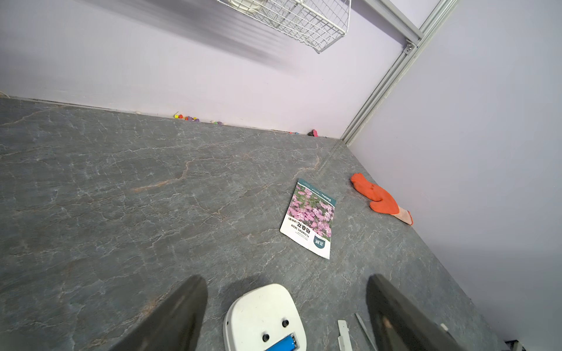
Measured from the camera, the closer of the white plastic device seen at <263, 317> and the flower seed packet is the white plastic device.
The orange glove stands 2.1 centimeters high.
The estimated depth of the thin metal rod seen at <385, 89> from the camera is 73.4 centimeters.
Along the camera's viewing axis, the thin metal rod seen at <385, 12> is 51.1 centimeters out.
